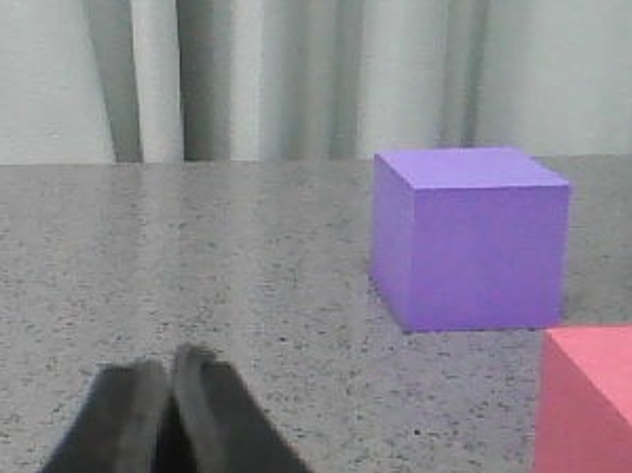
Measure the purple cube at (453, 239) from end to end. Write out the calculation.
Actual span ≈ 8.0 cm
Endpoints: (373, 239), (565, 239)
Span in pixels = 565 - 373 = 192 px
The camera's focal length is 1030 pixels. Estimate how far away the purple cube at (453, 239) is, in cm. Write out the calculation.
Distance = focal length · actual span / span in pixels = 1030 · 8.0 / 192 = 42.9 cm
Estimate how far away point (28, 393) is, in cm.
36.6
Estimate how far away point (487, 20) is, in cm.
68.8
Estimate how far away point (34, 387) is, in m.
0.37
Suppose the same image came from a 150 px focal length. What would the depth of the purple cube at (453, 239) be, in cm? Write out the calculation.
Distance = focal length · actual span / span in pixels = 150 · 8.0 / 192 = 6.2 cm
